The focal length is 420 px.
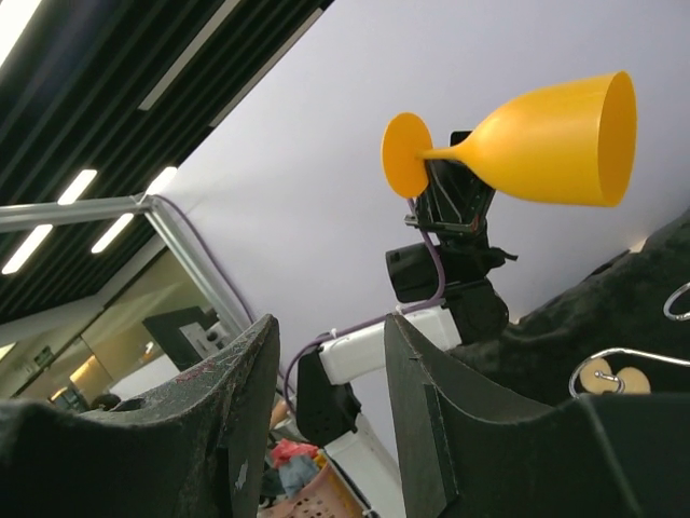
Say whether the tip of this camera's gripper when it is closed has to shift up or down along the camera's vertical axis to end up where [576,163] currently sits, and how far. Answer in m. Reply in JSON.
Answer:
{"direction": "up", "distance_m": 0.078}

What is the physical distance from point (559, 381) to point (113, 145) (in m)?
2.798

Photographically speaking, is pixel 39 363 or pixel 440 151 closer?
pixel 440 151

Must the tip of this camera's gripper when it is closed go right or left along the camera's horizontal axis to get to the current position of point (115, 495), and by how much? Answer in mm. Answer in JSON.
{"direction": "left", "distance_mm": 21}

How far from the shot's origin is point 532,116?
0.266 meters

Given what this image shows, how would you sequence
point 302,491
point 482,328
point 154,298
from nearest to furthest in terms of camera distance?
point 482,328 → point 302,491 → point 154,298

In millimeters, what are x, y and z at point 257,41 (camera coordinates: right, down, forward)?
(-557, -1400, 2660)

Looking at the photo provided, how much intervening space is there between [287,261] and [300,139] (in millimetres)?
255

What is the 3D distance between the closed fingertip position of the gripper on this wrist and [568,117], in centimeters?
19.7

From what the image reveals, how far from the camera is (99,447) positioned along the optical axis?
0.041 meters

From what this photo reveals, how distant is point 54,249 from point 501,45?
3531 millimetres

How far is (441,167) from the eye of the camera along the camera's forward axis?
0.386 m

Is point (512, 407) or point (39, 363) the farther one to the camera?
point (39, 363)

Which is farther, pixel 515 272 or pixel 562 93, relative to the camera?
pixel 515 272

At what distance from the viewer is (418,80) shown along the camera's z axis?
0.756 m

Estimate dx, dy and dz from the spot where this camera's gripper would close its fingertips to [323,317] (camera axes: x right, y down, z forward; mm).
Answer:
(-41, 99, 763)

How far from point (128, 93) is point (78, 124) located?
12.49 inches

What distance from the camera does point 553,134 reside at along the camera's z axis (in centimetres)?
25.3

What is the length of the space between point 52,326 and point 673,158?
462.0cm

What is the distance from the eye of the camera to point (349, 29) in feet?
2.538

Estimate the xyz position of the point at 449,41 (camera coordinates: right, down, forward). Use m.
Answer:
(0.181, -0.383, 0.727)

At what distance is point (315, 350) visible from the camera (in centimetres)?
54.3

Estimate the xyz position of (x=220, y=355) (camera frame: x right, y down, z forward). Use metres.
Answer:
(-0.030, 0.023, 0.103)

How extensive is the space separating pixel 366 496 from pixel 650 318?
444 millimetres

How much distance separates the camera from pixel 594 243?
72.4 cm

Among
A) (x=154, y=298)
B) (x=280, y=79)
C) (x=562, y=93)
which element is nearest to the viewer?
(x=562, y=93)

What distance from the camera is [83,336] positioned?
13.988ft
